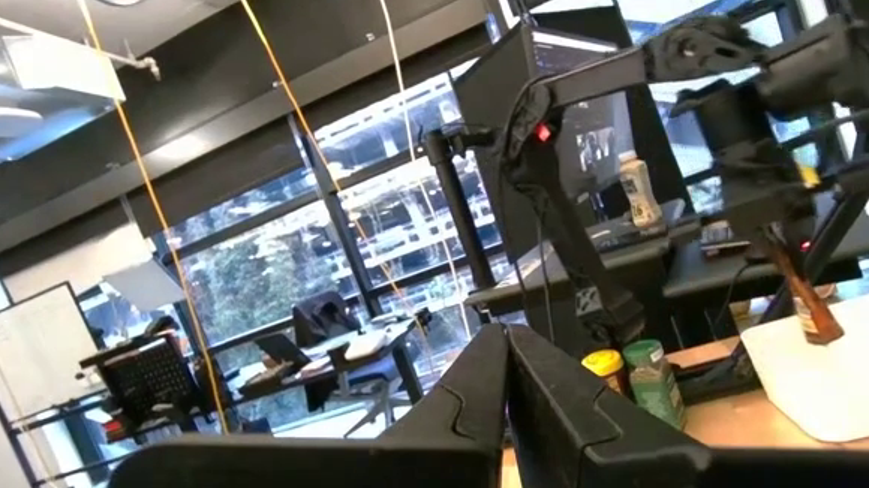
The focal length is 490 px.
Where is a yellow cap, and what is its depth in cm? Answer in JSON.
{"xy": [606, 361], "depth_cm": 59.1}
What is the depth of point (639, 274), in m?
0.940
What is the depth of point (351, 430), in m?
3.373
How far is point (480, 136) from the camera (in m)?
1.239
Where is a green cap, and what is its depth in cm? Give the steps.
Location: (642, 349)
Edge pixels: (624, 353), (661, 353)
Size in pixels = 661 - 624 = 37 px
Real size ~ 4.3 cm
Distance = focal length * real size / size in pixels = 490 * 4.3 / 37 = 56.9 cm
